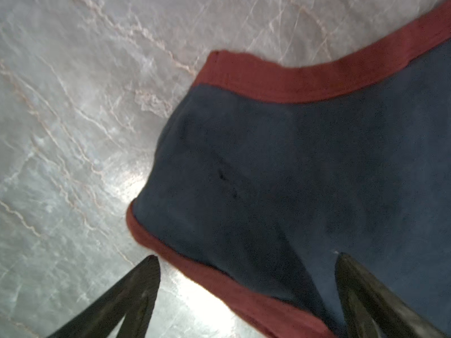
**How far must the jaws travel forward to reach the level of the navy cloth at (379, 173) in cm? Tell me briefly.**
3.3cm or so.

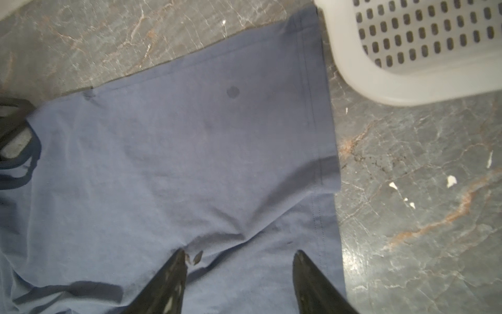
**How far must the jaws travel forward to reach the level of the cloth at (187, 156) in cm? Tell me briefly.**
14.6cm or so.

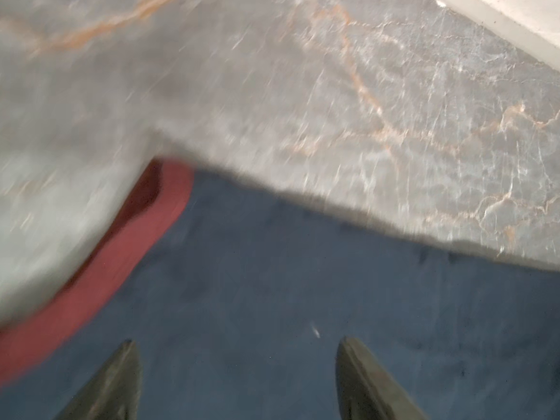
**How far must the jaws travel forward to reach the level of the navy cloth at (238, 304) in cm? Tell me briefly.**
6.9cm or so.

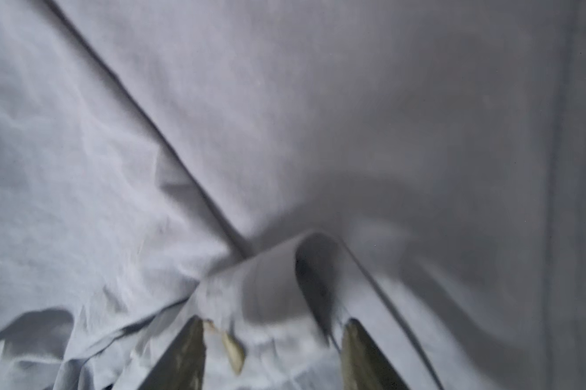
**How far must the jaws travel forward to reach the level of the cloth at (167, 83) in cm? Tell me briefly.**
7.5cm or so.

